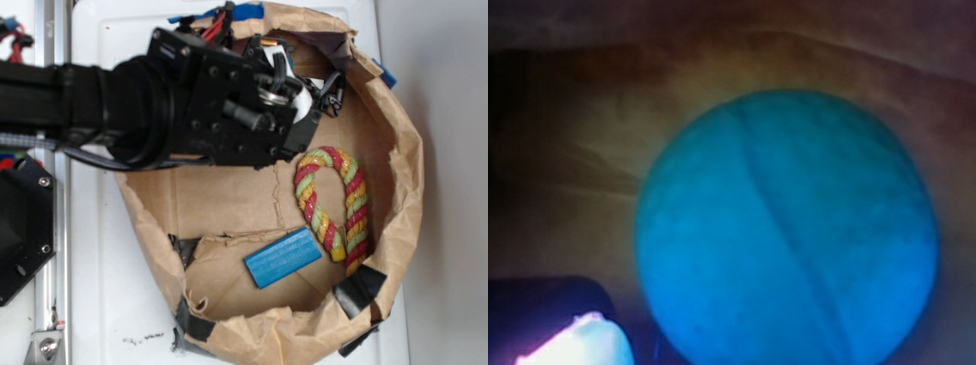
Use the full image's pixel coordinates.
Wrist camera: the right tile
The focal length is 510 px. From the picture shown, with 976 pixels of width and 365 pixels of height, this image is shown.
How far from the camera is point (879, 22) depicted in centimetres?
7.2

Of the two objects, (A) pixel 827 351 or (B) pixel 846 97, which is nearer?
(A) pixel 827 351

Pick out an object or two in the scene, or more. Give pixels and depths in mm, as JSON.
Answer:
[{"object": "blue ball", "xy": [783, 244], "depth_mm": 56}]

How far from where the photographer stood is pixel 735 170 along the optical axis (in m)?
0.059

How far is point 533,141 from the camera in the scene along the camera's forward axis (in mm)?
95

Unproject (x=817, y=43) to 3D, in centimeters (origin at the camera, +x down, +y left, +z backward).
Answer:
(-2.2, -1.3, -8.0)

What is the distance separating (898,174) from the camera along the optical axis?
2.38 inches

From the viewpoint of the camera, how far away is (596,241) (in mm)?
91

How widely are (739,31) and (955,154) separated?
4.2cm

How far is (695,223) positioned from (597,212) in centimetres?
3.9

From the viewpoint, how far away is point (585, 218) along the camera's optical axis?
93 millimetres

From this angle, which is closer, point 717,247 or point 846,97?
point 717,247

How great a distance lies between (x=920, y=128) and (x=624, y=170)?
0.172 ft

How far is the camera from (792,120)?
0.199 feet

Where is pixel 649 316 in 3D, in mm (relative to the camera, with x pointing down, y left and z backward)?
(21, 13, -84)

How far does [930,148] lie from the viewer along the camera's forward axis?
0.083 m
